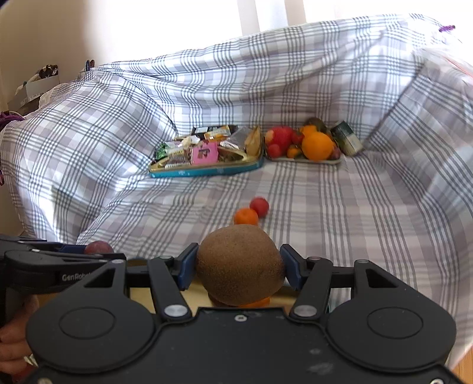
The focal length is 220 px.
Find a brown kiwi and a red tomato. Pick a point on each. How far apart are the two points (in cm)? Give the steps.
Brown kiwi: at (239, 265), depth ≈ 10.6 cm
Red tomato: at (258, 204), depth ≈ 37.2 cm
Gap across the image ≈ 3.5 cm
Depth gap = 37.2 - 10.6 = 26.6 cm
Distance = √(gap across the image² + depth gap²) = √(3.5² + 26.6²) = 26.8 cm
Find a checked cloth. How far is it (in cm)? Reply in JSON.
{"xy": [396, 206], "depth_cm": 34.0}
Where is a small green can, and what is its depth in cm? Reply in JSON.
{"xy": [347, 140], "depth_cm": 52.6}
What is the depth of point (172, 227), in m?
0.392
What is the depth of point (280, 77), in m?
0.500
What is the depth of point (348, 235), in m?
0.317
